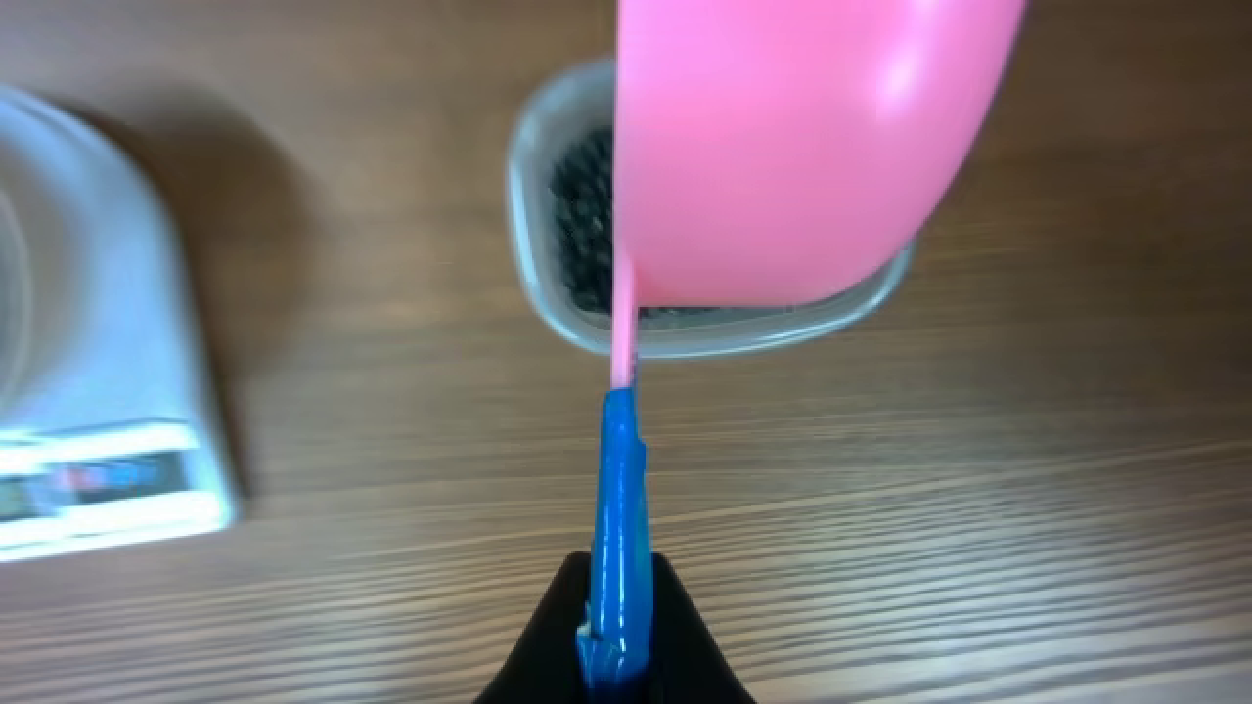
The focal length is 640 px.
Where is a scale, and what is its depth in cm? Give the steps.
Position in the image: (114, 460)
Opposite edges: (118, 151), (118, 544)
Size in the image = 544 - 151 = 393 px
Actual size ≈ 19.0 cm
Distance from the camera = focal length * actual size / size in the image = 640 * 19.0 / 393 = 30.9 cm
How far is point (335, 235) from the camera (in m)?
0.315
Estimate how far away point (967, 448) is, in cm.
34.9
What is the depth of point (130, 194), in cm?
28.8
